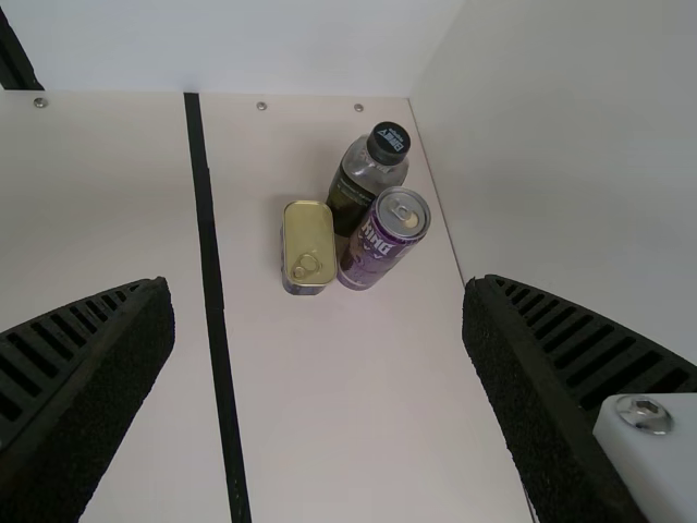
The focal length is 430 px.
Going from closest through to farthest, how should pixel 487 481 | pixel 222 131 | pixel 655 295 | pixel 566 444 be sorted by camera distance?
pixel 566 444 < pixel 655 295 < pixel 487 481 < pixel 222 131

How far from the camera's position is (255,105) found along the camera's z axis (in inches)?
22.61

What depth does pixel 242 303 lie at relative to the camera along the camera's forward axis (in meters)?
0.474

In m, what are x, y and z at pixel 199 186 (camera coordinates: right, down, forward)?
(-0.179, -0.088, 0.510)

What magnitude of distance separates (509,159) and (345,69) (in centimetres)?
25.7

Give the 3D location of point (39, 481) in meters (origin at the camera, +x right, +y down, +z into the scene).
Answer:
(-0.045, 0.032, 0.061)

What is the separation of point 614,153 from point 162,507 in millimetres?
501

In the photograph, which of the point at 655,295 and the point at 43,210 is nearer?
the point at 655,295

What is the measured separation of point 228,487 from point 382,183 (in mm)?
330

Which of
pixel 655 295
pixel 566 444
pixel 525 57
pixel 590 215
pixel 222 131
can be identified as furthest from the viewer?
pixel 222 131

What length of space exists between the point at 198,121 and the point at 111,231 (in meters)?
0.179

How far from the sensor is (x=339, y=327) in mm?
493

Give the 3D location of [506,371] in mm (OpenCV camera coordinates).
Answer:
(31, 21, 83)

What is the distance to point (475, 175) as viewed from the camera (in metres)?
0.523

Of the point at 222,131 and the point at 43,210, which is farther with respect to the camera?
the point at 222,131

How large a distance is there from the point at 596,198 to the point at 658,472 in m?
0.374

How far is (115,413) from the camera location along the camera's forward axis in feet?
0.271

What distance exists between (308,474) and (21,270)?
354 mm

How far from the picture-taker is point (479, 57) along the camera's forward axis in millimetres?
493

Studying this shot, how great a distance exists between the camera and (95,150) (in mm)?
491

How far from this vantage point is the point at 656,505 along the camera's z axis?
52 millimetres

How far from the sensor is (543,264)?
435mm

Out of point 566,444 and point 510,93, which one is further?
point 510,93
